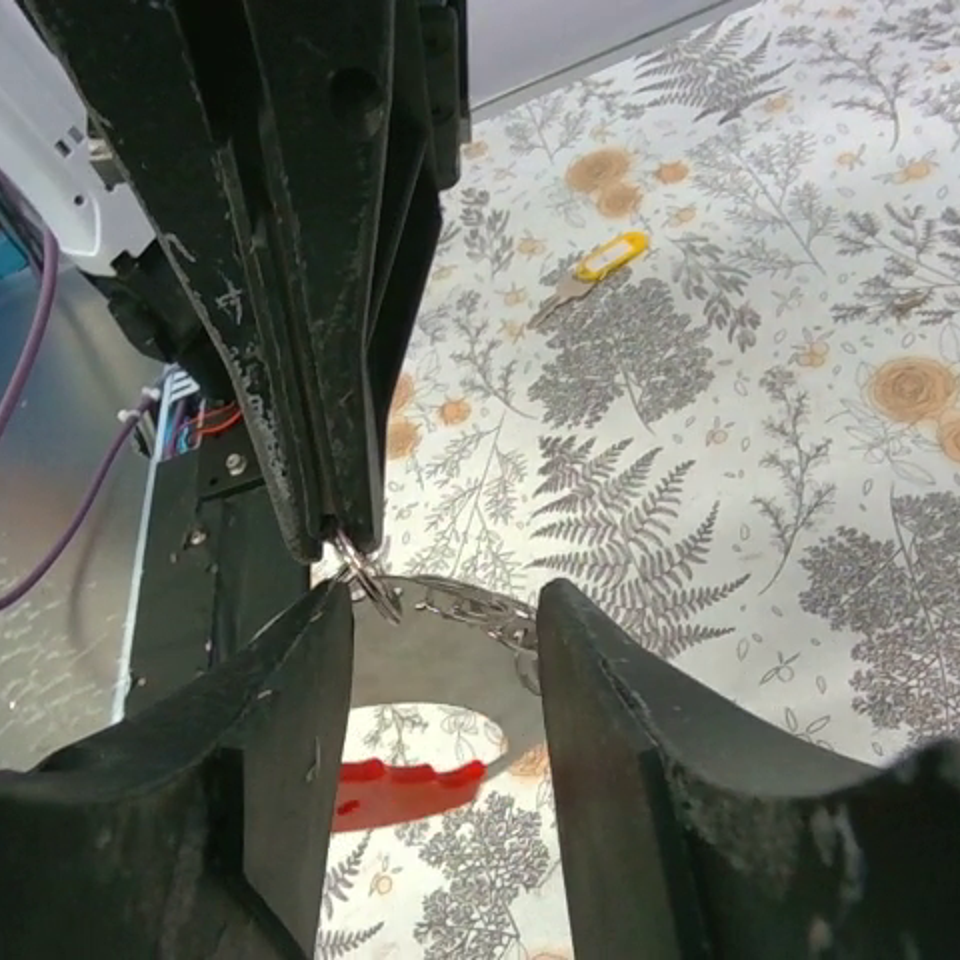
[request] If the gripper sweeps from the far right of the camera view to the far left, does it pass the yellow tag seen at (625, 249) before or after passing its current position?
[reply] before
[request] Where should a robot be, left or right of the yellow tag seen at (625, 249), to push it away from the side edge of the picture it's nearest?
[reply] right
